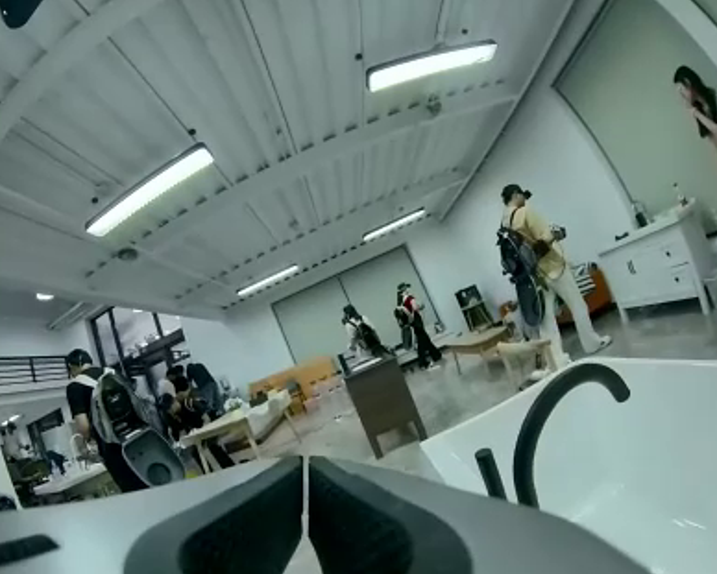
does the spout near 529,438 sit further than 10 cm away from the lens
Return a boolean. True
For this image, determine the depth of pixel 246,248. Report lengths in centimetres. Estimated at 402.0 cm.
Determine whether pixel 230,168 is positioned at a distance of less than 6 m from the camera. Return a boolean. True
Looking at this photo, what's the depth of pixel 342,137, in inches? Looks like 106.6 in.
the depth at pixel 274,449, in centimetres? The depth is 334.6 cm.
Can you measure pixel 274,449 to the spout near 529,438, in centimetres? That's roughly 394.5 cm.
